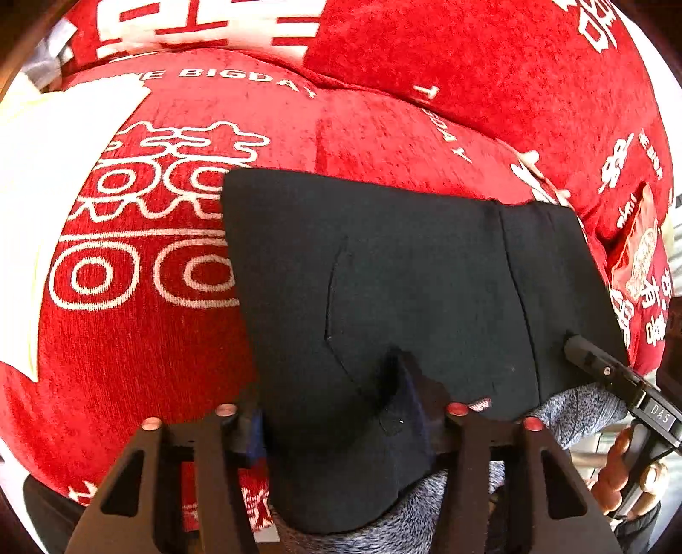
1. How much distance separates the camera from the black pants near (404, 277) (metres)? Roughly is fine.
It's about 0.12 metres away.
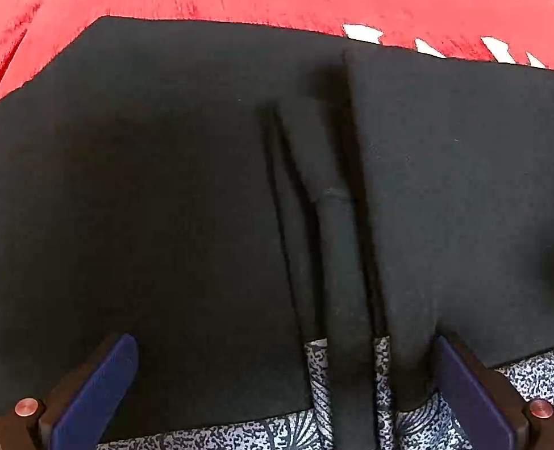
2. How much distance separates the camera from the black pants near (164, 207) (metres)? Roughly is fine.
It's about 0.11 metres away.
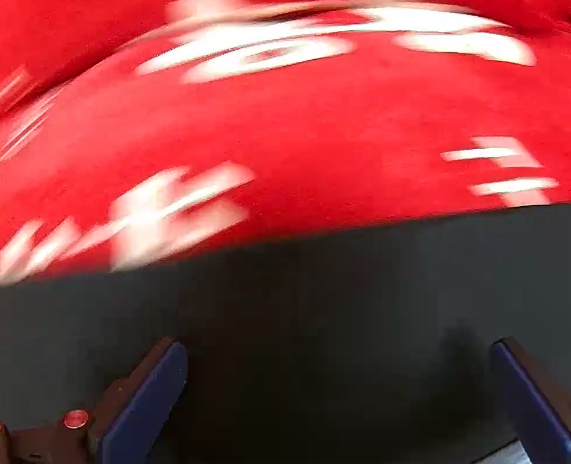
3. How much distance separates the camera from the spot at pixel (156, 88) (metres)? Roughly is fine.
It's about 0.28 metres away.
